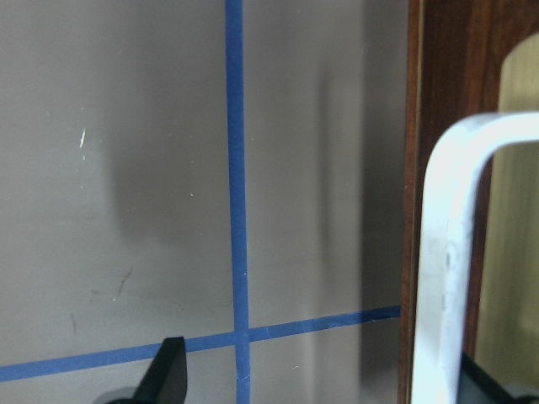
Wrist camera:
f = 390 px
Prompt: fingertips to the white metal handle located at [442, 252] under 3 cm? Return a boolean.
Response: false

